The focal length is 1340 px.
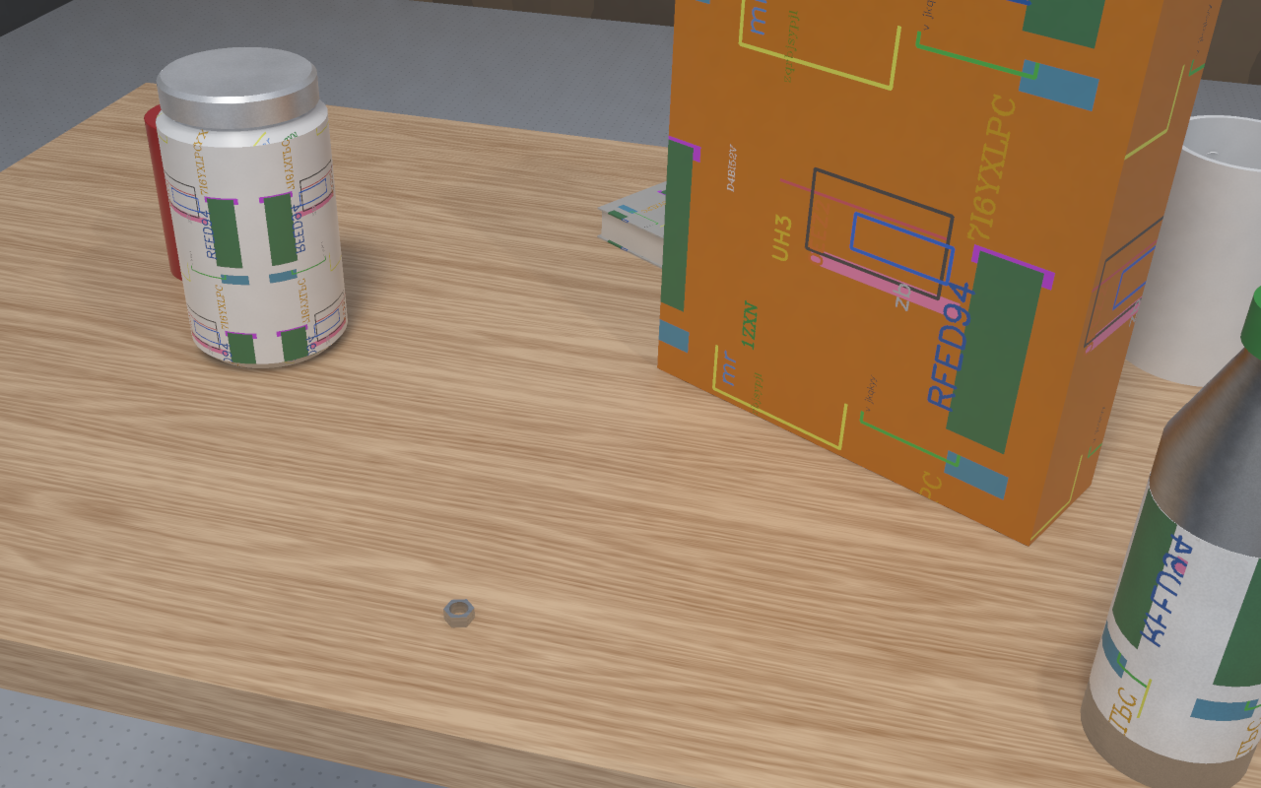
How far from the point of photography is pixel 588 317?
67.3 cm

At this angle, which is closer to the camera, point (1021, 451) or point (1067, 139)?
point (1067, 139)

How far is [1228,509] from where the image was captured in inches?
14.62

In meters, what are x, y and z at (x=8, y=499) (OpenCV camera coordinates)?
(-0.248, 0.042, 0.535)

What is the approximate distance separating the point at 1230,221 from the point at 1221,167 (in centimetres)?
2.5

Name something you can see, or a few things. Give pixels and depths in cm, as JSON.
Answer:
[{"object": "nut", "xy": [459, 608], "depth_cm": 48.7}, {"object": "mug", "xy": [1204, 255], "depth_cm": 60.3}]

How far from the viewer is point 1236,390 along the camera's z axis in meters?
0.371

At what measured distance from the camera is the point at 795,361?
0.572 metres

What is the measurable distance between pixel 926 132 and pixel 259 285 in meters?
0.296

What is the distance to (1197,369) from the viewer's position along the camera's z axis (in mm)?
631

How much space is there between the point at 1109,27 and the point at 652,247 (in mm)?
329

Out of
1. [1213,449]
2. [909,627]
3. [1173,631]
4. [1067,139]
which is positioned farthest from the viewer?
[909,627]

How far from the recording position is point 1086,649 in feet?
1.580

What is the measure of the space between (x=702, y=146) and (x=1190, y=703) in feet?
0.938

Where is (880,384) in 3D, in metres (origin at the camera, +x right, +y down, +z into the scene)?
(0.102, -0.004, 0.547)

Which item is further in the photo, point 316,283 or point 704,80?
point 316,283

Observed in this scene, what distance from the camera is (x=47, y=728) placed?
1.640m

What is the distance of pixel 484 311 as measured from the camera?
0.675 meters
